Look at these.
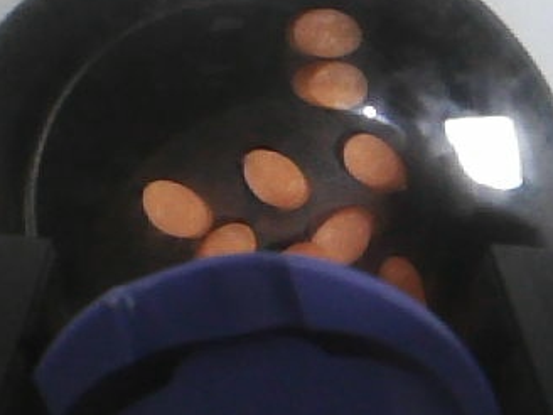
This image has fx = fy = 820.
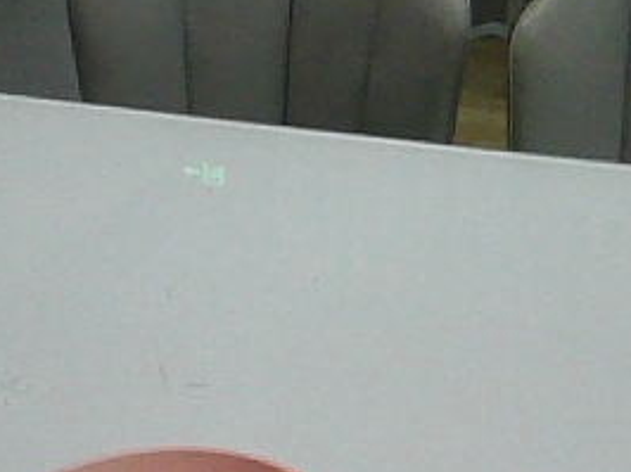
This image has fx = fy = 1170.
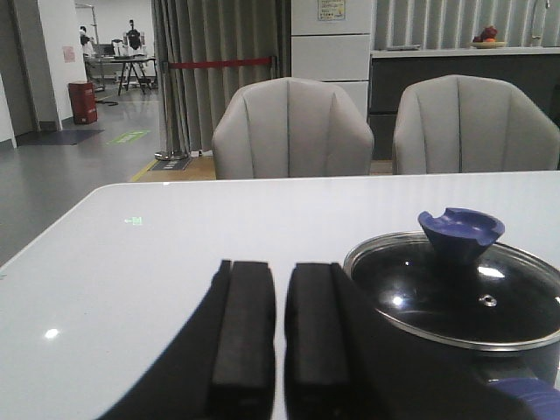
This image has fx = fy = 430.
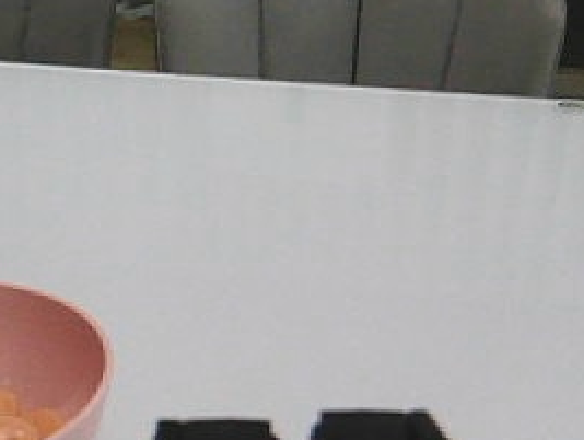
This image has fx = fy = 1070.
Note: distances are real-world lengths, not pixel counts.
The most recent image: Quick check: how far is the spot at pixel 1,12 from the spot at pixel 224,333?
0.953 m.
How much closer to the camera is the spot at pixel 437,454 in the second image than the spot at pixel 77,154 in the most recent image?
0.200 m.
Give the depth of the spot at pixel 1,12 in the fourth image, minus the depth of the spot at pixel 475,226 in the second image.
0.578 m.
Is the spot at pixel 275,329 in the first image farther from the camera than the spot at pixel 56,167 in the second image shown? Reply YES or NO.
NO.
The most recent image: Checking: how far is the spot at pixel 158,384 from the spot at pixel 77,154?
0.295 m.
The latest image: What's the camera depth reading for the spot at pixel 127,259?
0.596 m.
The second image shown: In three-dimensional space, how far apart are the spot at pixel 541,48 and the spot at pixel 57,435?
0.798 m.
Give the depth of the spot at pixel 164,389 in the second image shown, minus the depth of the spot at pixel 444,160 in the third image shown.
-0.736 m.
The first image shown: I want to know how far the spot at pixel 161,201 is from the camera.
0.270 m.
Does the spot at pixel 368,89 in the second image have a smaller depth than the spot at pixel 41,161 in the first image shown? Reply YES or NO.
NO.
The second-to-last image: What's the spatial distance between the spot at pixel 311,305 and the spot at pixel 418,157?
1.250 m.
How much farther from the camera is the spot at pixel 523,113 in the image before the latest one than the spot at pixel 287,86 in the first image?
0.998 m.
